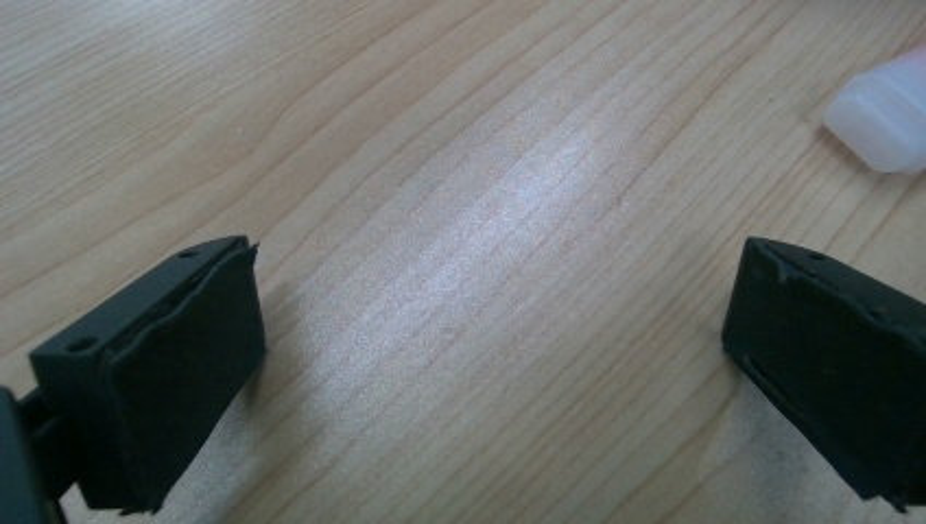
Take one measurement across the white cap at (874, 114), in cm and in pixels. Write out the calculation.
Actual size ≈ 2.2 cm
Opposite edges: (874, 70), (874, 169)
Size in pixels = 169 - 70 = 99 px
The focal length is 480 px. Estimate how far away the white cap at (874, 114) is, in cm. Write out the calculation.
Distance = focal length * actual size / size in pixels = 480 * 2.2 / 99 = 10.7 cm
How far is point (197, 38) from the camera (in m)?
0.13
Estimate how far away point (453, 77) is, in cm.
12.3
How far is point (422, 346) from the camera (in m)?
0.10
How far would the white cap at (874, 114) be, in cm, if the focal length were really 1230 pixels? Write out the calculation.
Distance = focal length * actual size / size in pixels = 1230 * 2.2 / 99 = 27.3 cm
